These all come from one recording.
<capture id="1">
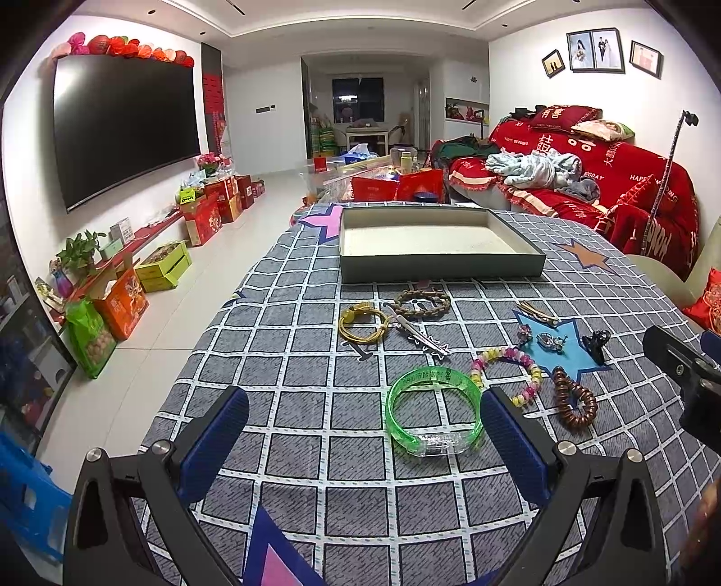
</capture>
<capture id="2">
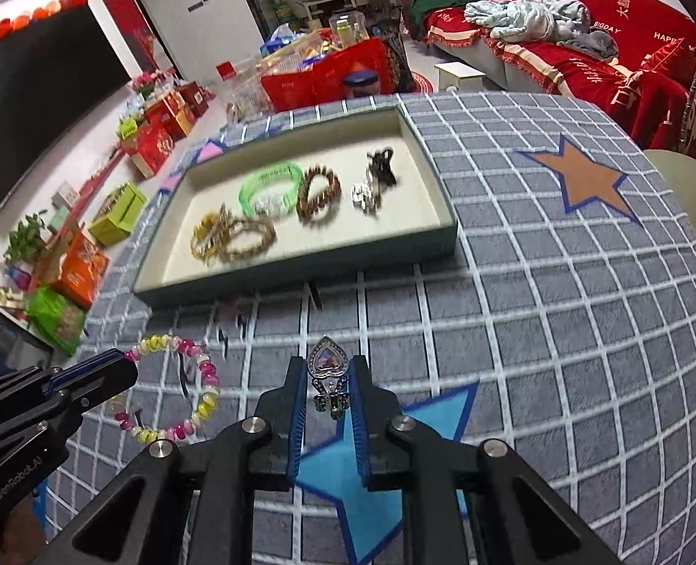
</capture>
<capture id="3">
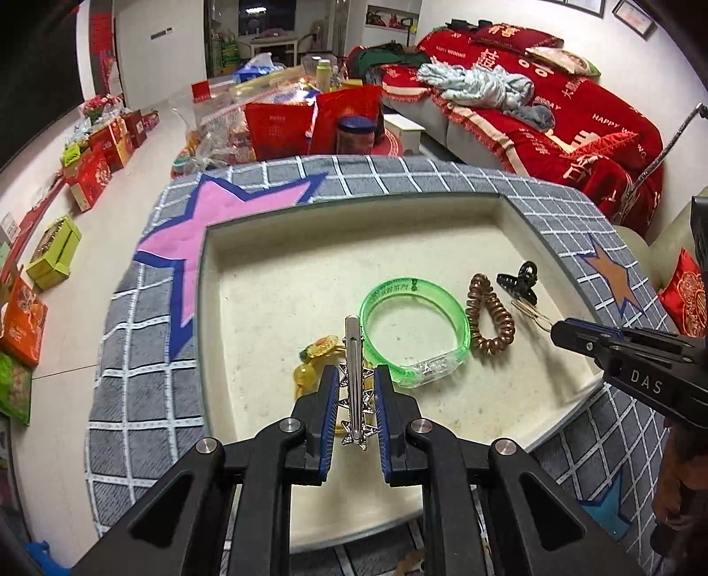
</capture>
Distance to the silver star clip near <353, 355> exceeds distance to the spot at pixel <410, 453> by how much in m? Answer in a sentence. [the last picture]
The silver star clip near <353, 355> is 0.06 metres farther back.
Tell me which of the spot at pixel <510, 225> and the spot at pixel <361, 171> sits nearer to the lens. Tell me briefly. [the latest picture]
The spot at pixel <510, 225>.
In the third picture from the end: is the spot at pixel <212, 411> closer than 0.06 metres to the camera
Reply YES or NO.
NO
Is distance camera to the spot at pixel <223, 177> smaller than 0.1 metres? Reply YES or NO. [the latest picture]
NO
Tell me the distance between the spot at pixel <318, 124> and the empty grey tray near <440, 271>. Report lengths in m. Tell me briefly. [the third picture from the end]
Around 5.95 metres.
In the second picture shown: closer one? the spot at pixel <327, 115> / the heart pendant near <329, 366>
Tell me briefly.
The heart pendant near <329, 366>, it seems.
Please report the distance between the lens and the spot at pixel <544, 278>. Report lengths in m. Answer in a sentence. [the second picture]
That's 0.20 metres.
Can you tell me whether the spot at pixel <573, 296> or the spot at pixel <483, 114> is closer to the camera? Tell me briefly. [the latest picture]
The spot at pixel <573, 296>, by the look of it.
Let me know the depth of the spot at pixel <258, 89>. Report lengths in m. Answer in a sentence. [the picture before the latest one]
The depth is 0.72 metres.
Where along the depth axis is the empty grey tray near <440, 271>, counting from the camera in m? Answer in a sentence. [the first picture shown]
Its depth is about 0.34 metres.
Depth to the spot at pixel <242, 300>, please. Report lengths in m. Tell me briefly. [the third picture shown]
Around 0.19 metres.
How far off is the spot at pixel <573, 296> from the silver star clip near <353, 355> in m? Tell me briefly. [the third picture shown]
Around 0.21 metres.
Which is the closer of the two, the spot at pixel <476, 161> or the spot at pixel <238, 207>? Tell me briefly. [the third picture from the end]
The spot at pixel <476, 161>.
